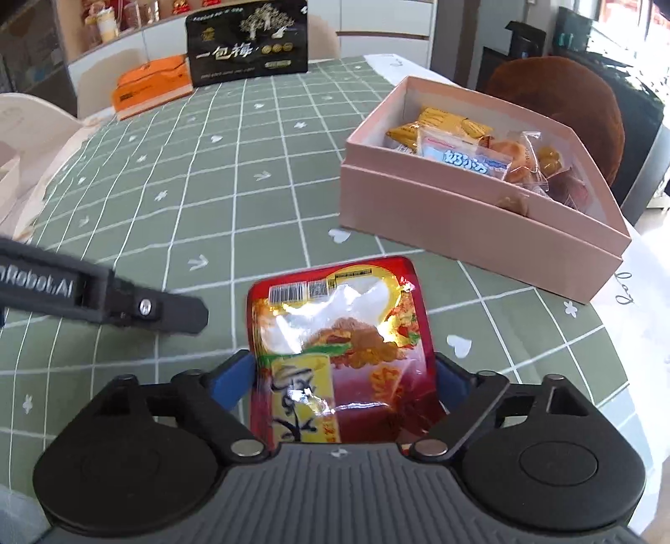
Operator: How far away does the surface at 314,96 sit from the point where this was shot? Tell me briefly.
Robot: It's about 15.8 inches away.
Operator: Checking: how far is the green cloth near 234,209 from my camera right now? Tell me briefly.
Robot: Looks like 9.4 inches.
Operator: Looking at this photo, what's the depth of the pink box near 482,237? Tell me briefly.
Robot: Roughly 7.2 inches.
Operator: Report the depth value at the surface at 508,148. Tell me briefly.
Robot: The depth is 8.7 inches.
